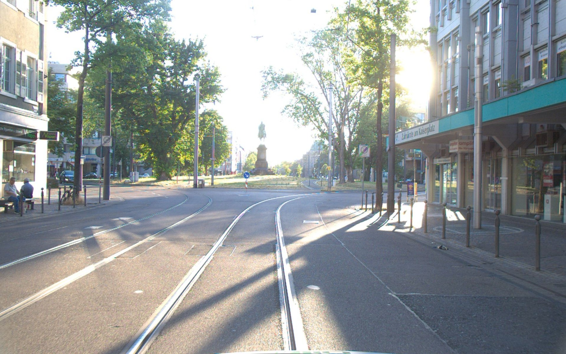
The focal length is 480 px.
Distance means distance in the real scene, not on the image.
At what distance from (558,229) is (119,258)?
1227cm

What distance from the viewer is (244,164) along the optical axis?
1776 inches

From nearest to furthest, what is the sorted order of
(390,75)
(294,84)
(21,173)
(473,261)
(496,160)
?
(473,261)
(496,160)
(390,75)
(21,173)
(294,84)

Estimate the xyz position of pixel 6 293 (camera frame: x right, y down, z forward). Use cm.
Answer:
(-358, 144, 606)

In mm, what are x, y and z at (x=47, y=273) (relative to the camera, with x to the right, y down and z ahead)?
(-3677, 1453, 7270)

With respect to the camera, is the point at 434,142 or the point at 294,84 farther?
the point at 294,84

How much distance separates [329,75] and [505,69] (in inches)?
2111

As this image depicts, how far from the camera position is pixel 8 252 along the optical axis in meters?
9.27

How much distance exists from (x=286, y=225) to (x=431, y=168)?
52.9 feet

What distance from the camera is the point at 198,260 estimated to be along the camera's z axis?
870 cm

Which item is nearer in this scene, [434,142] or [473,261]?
[473,261]

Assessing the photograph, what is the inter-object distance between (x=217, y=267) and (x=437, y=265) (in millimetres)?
3944

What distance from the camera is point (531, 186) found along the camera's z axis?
21.4 m

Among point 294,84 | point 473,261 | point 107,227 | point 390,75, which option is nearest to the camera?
point 473,261

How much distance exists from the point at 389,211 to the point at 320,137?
140 feet

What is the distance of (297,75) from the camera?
60927mm

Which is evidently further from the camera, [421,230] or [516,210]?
[516,210]

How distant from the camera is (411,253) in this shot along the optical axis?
10.0m

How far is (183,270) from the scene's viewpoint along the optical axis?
305 inches

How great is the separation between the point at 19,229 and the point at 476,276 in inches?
467

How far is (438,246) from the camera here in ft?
37.5

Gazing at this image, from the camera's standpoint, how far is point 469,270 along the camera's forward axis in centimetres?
831

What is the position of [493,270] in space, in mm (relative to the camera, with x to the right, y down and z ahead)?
(3661, 1624, 8457)
